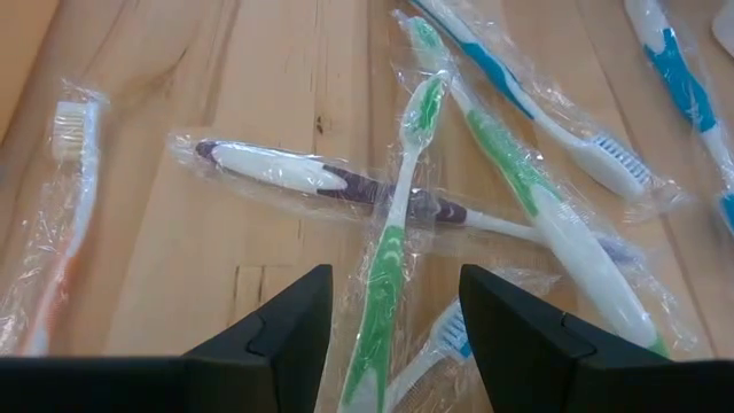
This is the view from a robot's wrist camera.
[request] Can you tell me whether the toothbrushes located at x=395, y=230 or point x=429, y=91 is closer to the camera?
[reply] The toothbrushes located at x=395, y=230
[request] Find the depth of point x=327, y=360. Give it in m.
[reply] 0.13 m
[request] Along the optical axis, what's the offset from point x=354, y=295 to point x=155, y=63? Give it in m.
[reply] 0.06 m
[request] Is it more than 0.093 m from the camera to point x=478, y=90? Yes or no?
[reply] Yes
[request] How much distance separates the camera from point x=215, y=295? Give it in m.
[reply] 0.14 m
[request] how far point x=429, y=91 from the toothbrushes located at x=395, y=230
Give it in m.
[reply] 0.08 m
